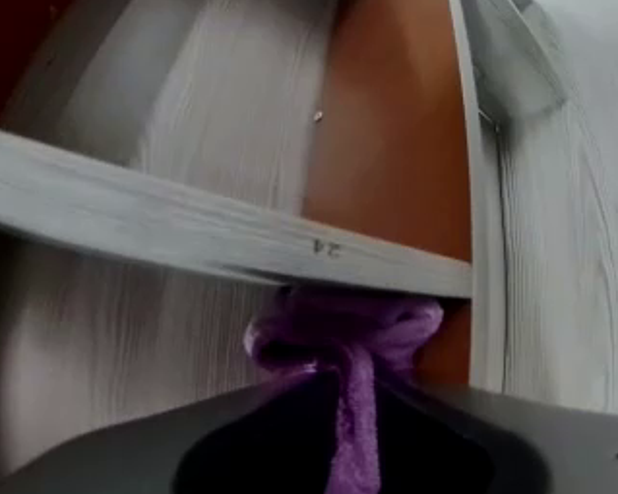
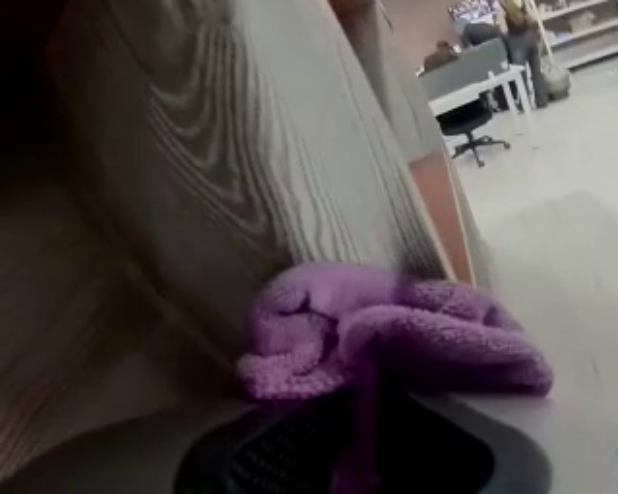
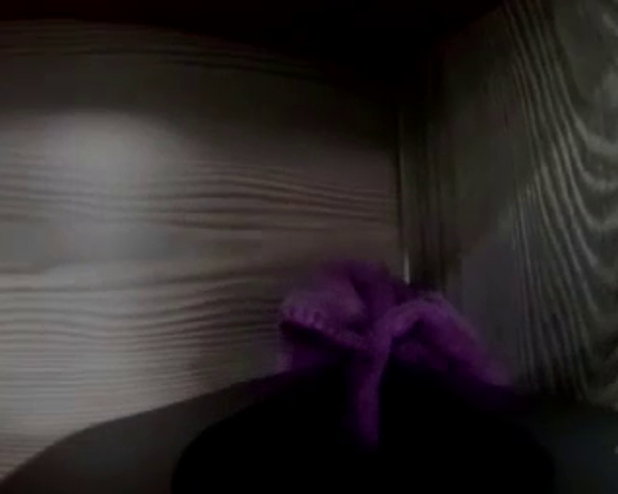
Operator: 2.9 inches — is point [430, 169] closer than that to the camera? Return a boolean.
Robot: False
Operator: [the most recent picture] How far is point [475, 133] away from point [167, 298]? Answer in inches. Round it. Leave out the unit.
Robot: 5
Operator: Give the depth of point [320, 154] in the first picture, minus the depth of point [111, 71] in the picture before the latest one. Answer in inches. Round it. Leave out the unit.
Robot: 4
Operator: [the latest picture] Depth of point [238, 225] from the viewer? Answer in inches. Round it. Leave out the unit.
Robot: 4
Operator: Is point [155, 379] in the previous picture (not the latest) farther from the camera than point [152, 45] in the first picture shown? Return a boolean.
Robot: False
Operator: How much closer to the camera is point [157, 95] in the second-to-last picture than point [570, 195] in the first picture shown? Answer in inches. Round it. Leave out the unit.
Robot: 9
